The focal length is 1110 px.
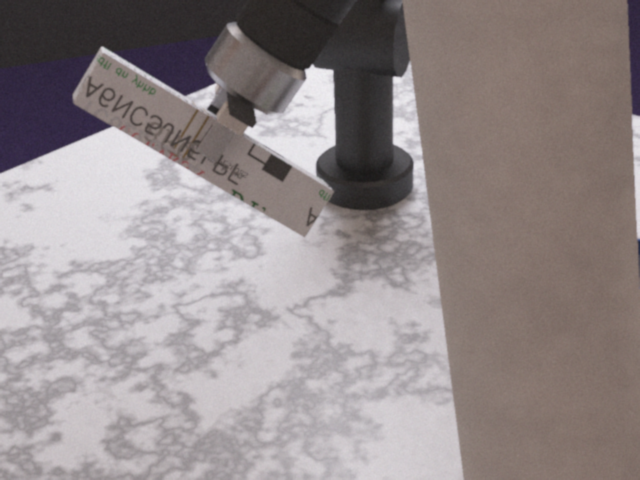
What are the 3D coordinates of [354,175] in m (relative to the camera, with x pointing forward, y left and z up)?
(1.218, -0.038, 0.071)

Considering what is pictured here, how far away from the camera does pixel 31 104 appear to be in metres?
3.75

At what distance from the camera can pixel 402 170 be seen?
4.015 ft

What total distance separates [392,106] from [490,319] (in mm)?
859

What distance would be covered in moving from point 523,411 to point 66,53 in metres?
3.90

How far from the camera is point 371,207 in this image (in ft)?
3.99

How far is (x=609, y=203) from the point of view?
1.132 ft

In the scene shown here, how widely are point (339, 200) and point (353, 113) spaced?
0.10 m

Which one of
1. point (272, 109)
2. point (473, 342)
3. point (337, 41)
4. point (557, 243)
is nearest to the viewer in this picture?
point (557, 243)

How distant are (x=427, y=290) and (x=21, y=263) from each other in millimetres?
420

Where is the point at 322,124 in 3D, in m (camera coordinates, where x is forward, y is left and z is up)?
(1.408, -0.003, 0.146)

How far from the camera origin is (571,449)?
37.6 cm

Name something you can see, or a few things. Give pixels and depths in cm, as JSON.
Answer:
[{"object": "box", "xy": [185, 131], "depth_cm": 80.4}]

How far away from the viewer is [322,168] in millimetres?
1234

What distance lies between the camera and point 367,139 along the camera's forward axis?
119.8 centimetres

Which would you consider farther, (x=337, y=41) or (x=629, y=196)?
(x=337, y=41)

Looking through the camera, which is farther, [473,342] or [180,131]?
[180,131]

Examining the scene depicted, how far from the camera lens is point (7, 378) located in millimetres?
993
